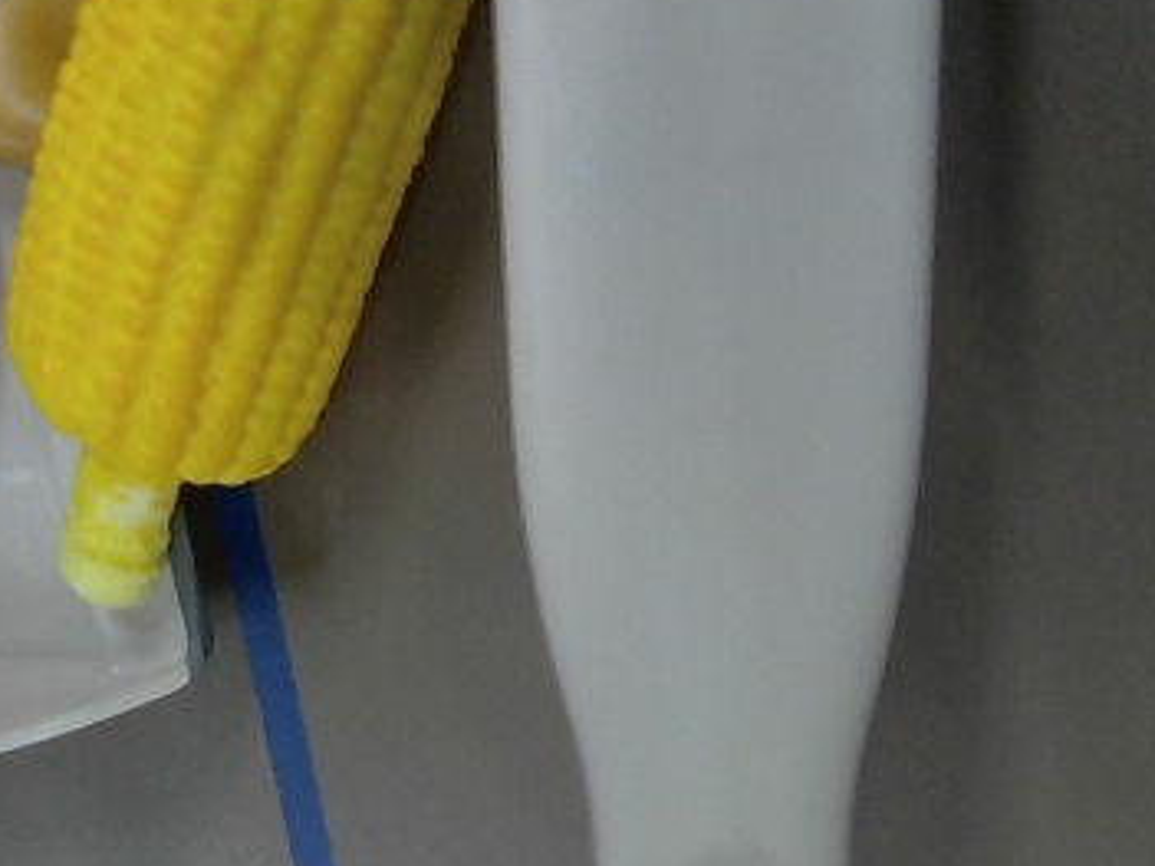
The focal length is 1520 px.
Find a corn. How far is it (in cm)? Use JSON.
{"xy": [251, 83], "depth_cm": 19.2}
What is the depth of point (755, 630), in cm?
12.1
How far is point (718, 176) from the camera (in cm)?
11.5
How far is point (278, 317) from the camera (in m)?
0.212
